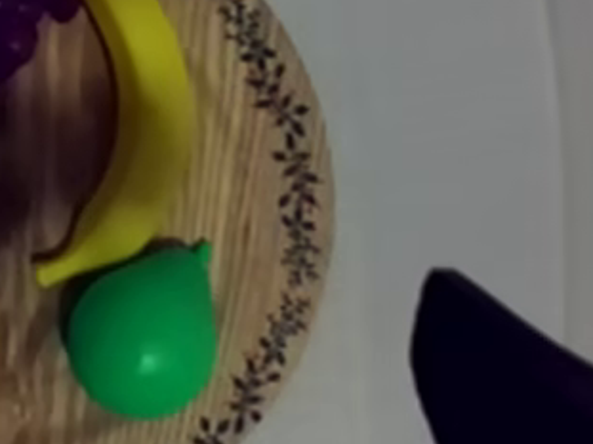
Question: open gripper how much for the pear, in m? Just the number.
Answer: 0.063

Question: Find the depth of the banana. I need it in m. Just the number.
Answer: 0.306

